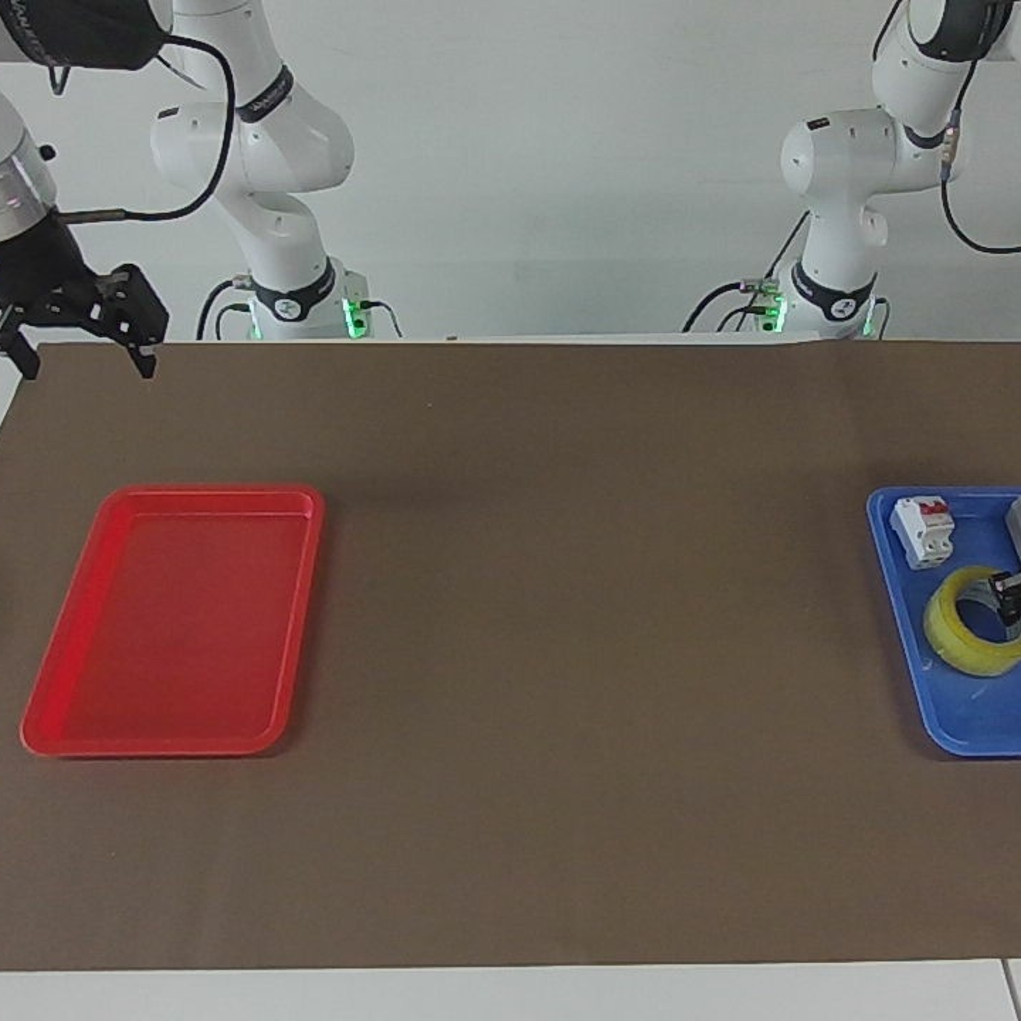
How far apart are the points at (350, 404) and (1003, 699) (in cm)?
87.1
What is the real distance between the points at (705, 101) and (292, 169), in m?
0.856
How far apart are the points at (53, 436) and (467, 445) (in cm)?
53.8
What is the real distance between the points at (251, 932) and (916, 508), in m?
0.820
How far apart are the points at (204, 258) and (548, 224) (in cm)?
73.3
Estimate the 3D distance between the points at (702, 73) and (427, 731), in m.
1.270
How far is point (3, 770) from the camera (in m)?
0.875
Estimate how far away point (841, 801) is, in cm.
87.5
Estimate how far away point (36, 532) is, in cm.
104.3
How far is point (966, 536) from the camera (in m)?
1.052
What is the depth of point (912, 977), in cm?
78.1
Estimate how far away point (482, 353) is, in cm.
123.8
